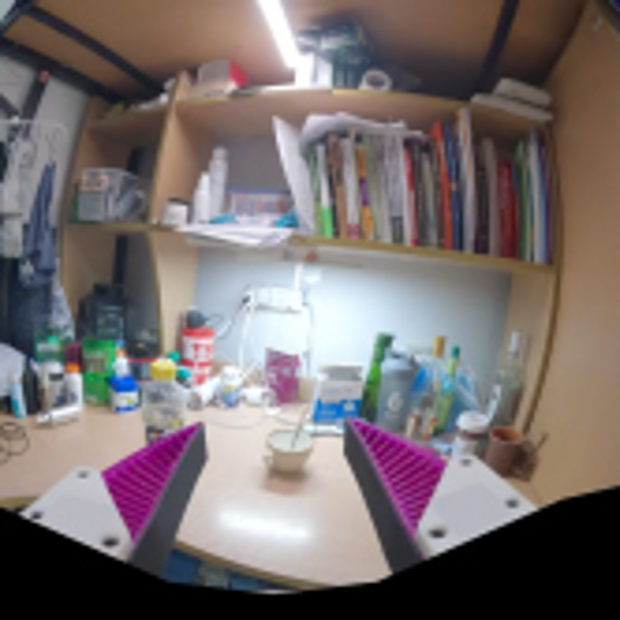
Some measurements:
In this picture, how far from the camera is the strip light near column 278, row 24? Around 513mm.
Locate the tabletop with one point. column 274, row 524
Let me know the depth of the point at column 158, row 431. Around 433mm.
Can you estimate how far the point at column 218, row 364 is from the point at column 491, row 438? Around 857mm.
